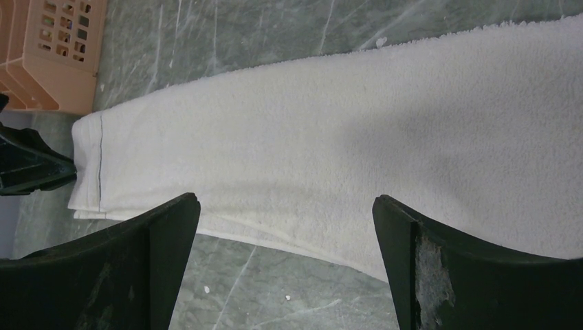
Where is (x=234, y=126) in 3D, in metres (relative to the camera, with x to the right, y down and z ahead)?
(-0.060, -0.036, 0.284)

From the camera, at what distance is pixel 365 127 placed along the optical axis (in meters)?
0.212

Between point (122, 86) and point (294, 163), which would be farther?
point (122, 86)

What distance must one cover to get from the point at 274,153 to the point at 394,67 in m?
0.116

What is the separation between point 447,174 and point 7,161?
1.725 ft

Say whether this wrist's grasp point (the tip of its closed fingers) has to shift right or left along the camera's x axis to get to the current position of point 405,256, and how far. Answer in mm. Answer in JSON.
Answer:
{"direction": "right", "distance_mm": 44}

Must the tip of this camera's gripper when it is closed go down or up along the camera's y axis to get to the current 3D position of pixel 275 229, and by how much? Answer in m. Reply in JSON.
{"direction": "down", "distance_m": 0.037}

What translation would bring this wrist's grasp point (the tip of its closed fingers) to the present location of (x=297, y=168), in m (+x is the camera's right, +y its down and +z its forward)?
(0.006, -0.015, 0.092)

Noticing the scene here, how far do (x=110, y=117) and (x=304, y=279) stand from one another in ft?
1.137

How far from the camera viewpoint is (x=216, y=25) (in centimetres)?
31.6

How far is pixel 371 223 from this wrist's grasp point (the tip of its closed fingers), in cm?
8.2

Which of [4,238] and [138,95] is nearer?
[138,95]

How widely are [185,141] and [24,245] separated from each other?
21.98 inches

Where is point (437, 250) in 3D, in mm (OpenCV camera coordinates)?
(38, 24, 80)

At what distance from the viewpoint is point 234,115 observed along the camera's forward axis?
28.6 cm

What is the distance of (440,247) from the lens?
0.261 ft

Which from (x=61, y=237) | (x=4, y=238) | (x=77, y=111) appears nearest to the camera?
(x=77, y=111)

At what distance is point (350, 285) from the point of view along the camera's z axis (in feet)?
0.685

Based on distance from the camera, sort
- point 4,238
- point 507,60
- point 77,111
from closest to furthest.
point 507,60, point 77,111, point 4,238

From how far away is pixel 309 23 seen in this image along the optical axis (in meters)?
0.248

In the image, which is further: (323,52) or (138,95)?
(138,95)

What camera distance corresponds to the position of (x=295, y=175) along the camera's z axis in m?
0.242

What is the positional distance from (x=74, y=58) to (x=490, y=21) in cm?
53.5

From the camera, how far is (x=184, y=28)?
0.348 metres

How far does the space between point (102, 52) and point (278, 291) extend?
1.539 feet

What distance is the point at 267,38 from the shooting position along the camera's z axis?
273 mm

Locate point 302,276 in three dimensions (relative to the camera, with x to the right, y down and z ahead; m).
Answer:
(0.005, 0.087, 0.231)
